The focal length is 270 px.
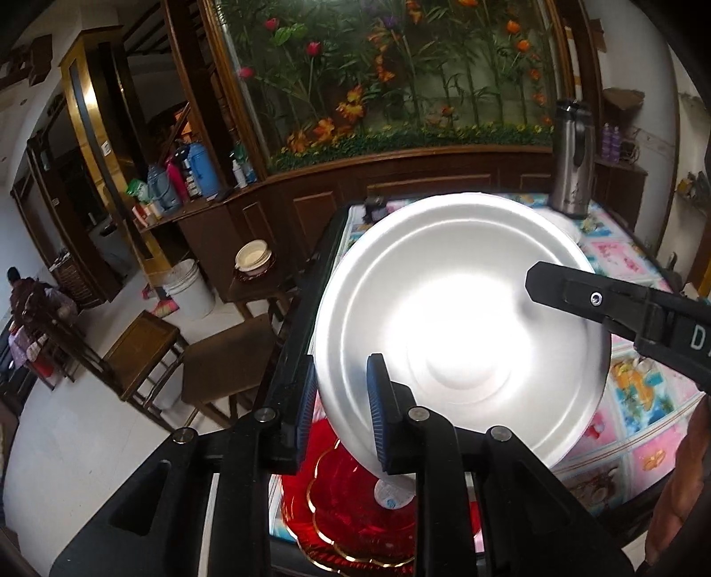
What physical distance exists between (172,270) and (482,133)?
2.184 meters

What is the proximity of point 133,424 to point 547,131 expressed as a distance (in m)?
2.928

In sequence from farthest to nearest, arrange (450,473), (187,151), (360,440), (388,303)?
(187,151)
(388,303)
(360,440)
(450,473)

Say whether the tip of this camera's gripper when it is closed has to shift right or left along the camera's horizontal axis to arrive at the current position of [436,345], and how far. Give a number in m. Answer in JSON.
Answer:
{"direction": "right", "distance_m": 0.050}

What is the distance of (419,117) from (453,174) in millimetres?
342

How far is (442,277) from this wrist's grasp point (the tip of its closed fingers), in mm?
67

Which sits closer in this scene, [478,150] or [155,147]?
[478,150]

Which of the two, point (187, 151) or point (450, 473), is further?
point (187, 151)

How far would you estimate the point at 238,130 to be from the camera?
3.995 ft

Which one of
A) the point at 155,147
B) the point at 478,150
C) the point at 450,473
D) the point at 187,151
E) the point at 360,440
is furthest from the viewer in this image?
the point at 155,147

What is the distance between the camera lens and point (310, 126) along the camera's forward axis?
1234 mm

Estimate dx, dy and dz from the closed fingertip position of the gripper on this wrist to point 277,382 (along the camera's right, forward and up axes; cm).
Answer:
(-9.3, 24.1, -9.7)

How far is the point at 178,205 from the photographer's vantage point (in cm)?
149.5

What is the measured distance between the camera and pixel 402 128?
1206mm

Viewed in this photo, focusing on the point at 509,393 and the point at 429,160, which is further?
the point at 429,160

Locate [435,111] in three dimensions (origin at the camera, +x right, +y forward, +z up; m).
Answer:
(0.474, 1.112, 0.908)

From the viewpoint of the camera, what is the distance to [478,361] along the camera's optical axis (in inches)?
5.17

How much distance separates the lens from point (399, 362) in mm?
132

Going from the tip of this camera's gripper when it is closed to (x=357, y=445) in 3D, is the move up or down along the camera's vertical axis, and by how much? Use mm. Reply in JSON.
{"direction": "down", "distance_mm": 27}

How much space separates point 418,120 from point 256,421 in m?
1.478

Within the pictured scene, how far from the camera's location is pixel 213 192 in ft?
4.755

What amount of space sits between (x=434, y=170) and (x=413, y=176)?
11.9cm

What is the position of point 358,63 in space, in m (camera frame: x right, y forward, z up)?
(0.078, 0.978, 1.092)

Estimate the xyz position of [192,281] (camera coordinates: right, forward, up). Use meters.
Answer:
(-1.017, 1.667, 0.067)

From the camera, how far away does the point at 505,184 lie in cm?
119.6

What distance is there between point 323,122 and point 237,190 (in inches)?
24.12

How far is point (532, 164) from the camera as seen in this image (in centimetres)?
108.7
